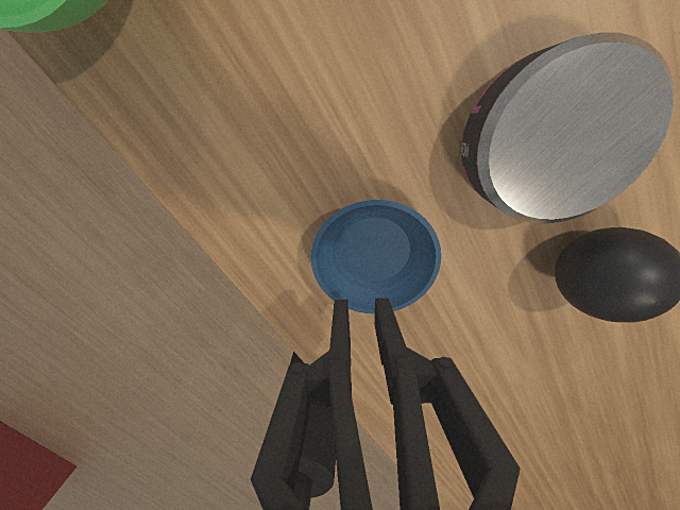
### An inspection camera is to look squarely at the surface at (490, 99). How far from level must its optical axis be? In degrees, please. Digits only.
0

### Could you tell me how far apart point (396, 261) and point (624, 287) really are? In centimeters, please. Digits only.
12

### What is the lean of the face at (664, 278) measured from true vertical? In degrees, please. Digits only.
64

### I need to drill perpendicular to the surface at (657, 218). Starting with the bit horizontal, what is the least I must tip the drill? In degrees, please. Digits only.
90

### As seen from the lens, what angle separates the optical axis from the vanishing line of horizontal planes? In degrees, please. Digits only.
62

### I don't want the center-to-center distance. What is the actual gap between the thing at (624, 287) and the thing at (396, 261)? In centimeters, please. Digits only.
7

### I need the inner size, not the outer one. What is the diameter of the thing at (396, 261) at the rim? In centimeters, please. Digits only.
8

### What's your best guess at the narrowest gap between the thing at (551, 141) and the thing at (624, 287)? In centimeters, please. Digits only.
2

